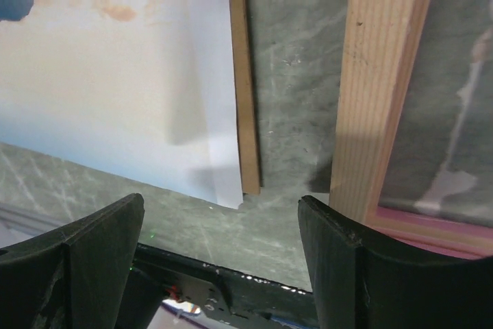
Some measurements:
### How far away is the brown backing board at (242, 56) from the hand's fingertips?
69 millimetres

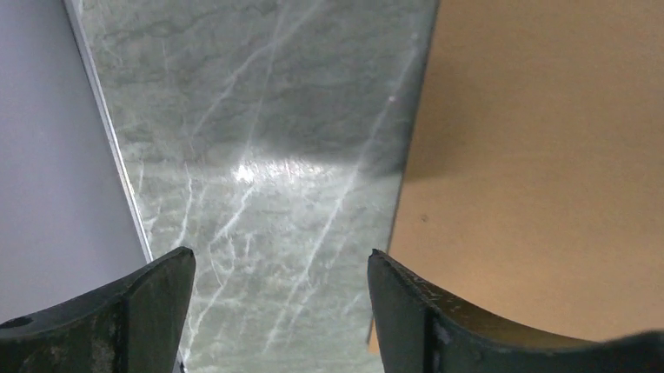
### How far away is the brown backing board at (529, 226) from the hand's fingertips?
133 millimetres

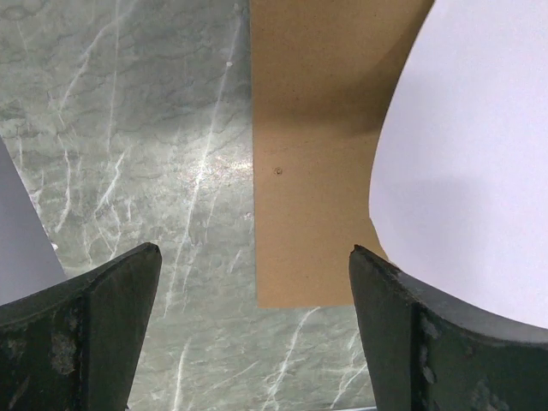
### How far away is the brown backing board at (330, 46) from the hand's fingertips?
104 millimetres

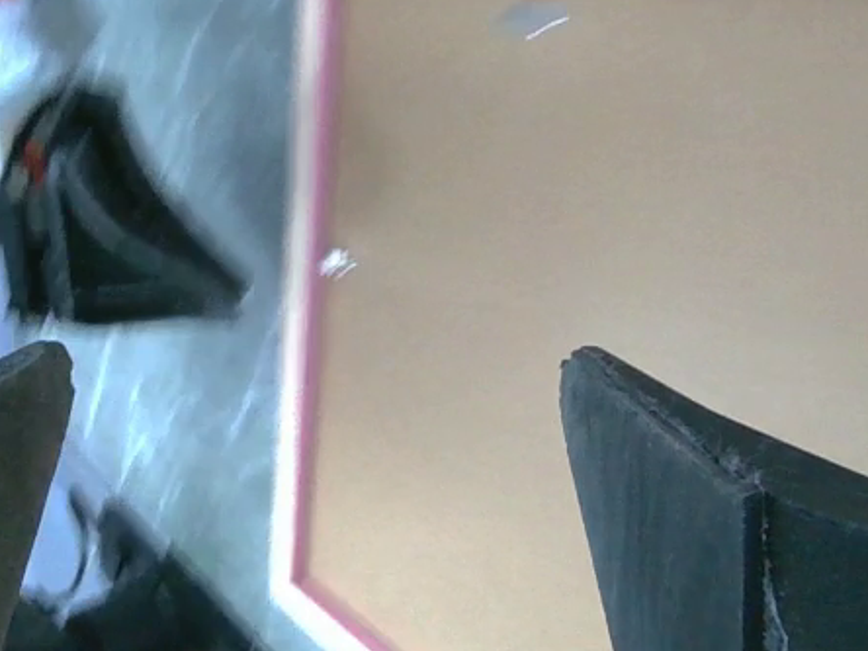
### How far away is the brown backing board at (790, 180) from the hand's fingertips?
168 millimetres

